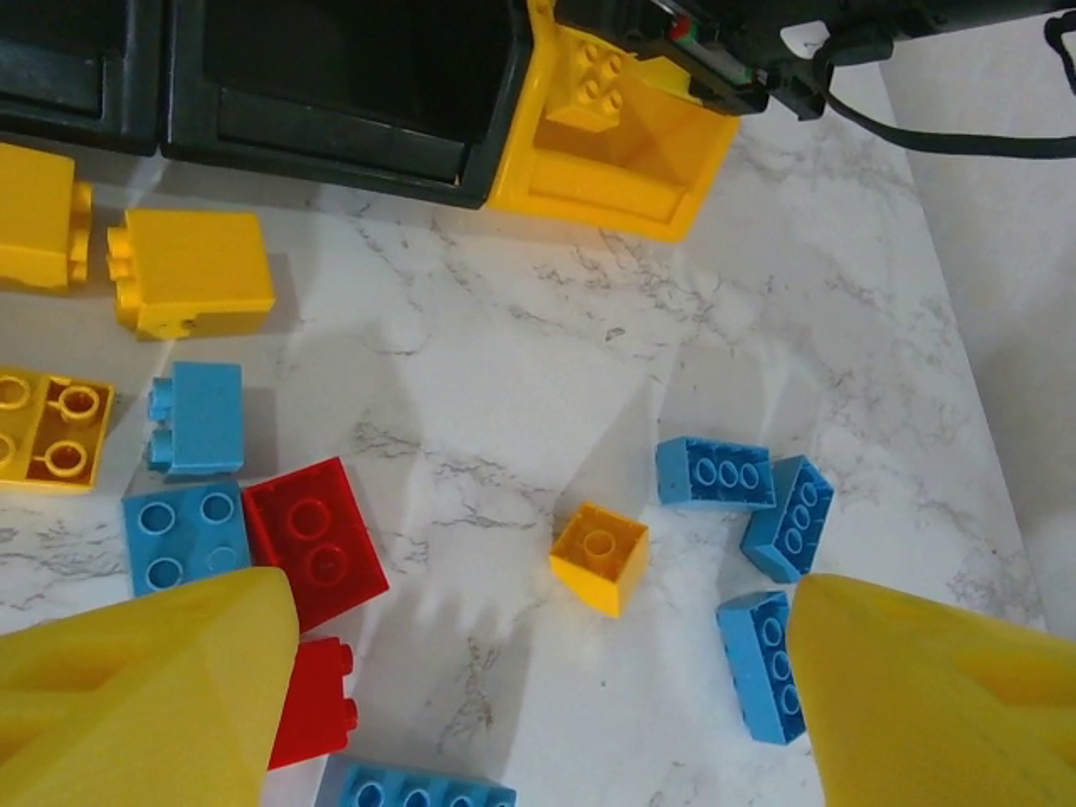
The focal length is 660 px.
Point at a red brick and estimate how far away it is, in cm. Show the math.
Position in the image: (316, 532)
Opposite edges: (284, 474), (338, 615)
Size in pixels = sqrt((338 - 284)^2 + (615 - 474)^2) = 151 px
Real size: about 4.8 cm
Distance from the camera = focal length * real size / size in pixels = 660 * 4.8 / 151 = 21.0 cm
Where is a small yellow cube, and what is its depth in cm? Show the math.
Position in the image: (599, 557)
Opposite edges: (579, 598), (620, 515)
Size in pixels = sqrt((620 - 579)^2 + (598 - 515)^2) = 93 px
Real size: about 4.0 cm
Distance from the camera = focal length * real size / size in pixels = 660 * 4.0 / 93 = 28.4 cm
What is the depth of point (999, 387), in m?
0.586
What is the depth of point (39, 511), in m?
0.190
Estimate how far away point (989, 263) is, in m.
0.594
